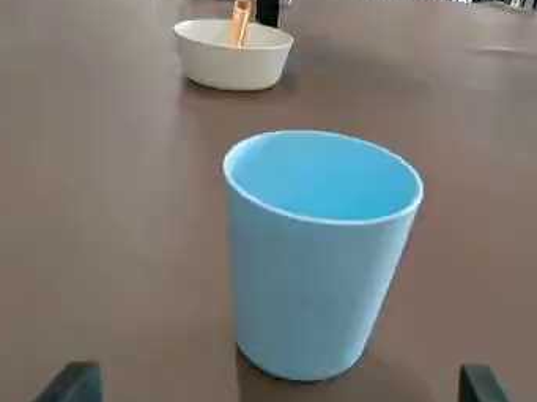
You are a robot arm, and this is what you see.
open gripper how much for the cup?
My estimate is 6 cm.

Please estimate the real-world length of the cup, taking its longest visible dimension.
Looks like 10 cm.

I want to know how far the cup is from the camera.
Its depth is about 21 cm.

